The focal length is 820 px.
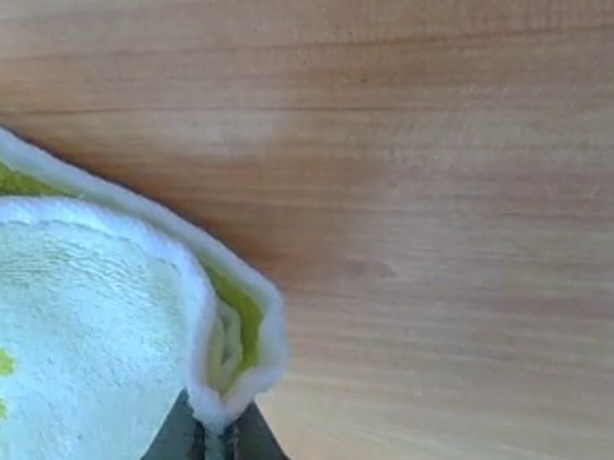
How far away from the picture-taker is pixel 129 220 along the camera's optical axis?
0.137 meters

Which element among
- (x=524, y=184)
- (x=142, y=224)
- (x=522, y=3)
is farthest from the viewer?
(x=142, y=224)

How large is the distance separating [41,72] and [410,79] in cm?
5.6

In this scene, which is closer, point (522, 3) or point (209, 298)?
point (522, 3)

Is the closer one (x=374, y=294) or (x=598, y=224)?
(x=598, y=224)

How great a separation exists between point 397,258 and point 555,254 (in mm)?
25

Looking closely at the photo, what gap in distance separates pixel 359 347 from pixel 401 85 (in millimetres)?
68

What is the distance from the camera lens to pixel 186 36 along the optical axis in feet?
0.365

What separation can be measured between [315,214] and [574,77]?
0.154 feet

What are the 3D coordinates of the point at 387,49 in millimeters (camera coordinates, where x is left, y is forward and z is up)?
(-10, 105, 22)

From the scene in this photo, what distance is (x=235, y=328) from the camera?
14.3 centimetres

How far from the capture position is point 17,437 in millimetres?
205

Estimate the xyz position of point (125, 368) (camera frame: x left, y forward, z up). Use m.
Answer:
(0.038, 0.166, -0.029)

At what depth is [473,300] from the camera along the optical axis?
5.54 inches

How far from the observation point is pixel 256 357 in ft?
0.478

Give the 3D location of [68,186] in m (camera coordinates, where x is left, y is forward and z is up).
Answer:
(0.041, 0.139, 0.007)

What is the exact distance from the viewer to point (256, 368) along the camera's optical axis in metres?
0.144

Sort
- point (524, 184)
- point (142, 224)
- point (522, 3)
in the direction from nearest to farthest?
point (522, 3), point (524, 184), point (142, 224)

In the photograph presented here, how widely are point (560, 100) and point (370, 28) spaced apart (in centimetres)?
2.5

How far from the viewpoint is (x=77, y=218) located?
139mm

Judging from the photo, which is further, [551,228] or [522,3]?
[551,228]

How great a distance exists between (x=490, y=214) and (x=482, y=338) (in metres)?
0.034

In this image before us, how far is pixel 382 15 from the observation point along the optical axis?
10.1 centimetres
